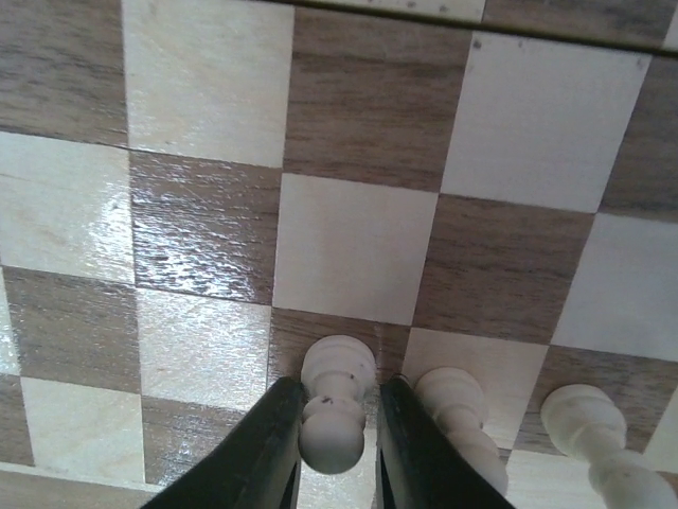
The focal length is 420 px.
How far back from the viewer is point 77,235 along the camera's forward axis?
8.8cm

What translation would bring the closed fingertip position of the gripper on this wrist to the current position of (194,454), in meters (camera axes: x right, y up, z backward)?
(-0.039, -0.018, -0.012)

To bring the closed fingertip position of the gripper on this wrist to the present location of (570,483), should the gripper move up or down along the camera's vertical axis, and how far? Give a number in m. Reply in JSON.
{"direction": "down", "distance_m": 0.024}

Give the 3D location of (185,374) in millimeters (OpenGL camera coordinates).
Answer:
(-37, -29, -99)

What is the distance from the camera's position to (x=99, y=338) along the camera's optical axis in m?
0.096

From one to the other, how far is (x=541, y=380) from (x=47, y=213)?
0.114 metres

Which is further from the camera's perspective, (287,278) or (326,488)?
(326,488)

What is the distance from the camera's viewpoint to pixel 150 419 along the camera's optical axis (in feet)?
0.342

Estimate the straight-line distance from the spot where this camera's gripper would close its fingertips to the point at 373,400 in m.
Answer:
0.007

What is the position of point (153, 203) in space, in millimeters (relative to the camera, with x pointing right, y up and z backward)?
(-38, 10, -84)

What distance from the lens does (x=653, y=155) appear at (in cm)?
7.5

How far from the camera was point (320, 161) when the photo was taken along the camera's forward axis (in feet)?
0.261

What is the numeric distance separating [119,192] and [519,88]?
0.261 ft

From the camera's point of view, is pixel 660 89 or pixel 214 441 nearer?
pixel 660 89

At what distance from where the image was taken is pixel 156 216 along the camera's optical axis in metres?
0.085

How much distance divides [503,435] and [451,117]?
75mm

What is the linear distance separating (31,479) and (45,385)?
3.4 centimetres

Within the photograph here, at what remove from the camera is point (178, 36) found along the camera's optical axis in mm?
74

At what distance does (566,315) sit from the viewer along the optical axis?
87 millimetres

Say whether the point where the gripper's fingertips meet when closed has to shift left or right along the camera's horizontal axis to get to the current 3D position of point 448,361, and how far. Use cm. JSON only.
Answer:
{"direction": "right", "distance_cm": 2.3}

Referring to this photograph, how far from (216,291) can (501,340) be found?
0.063m

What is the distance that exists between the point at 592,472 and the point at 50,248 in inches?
4.72

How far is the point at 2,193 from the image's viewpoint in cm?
8.6

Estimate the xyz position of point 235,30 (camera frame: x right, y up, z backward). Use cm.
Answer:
(-1.8, 3.9, -7.3)

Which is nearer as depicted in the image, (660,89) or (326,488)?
(660,89)
